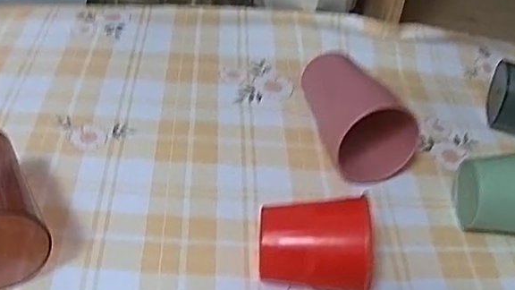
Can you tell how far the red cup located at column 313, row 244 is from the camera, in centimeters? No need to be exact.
32
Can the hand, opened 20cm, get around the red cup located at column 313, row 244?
yes
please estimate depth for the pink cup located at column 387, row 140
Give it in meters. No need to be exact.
0.44
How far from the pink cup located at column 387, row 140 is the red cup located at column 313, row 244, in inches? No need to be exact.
6
